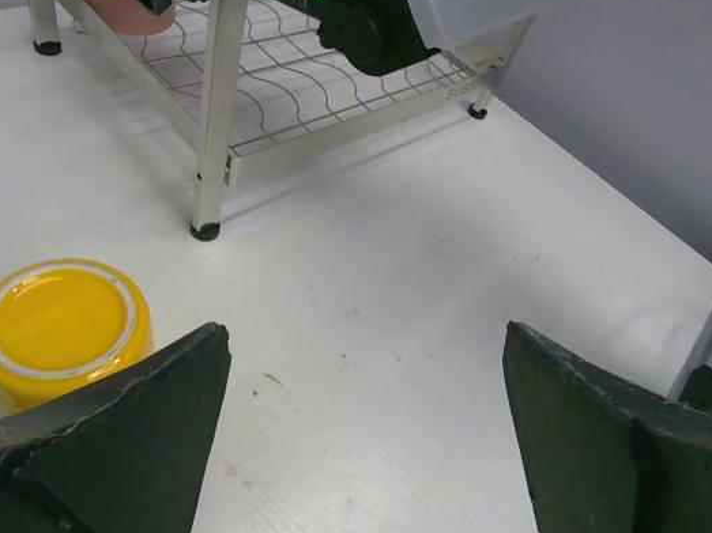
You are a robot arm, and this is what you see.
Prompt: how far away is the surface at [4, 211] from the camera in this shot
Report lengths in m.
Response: 0.396m

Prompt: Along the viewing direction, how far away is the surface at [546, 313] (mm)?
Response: 484mm

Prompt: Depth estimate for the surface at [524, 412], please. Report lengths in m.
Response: 0.127m

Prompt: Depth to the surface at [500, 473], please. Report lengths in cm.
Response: 37.8cm

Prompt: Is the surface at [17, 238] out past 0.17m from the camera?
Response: yes

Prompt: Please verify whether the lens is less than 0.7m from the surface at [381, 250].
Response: yes

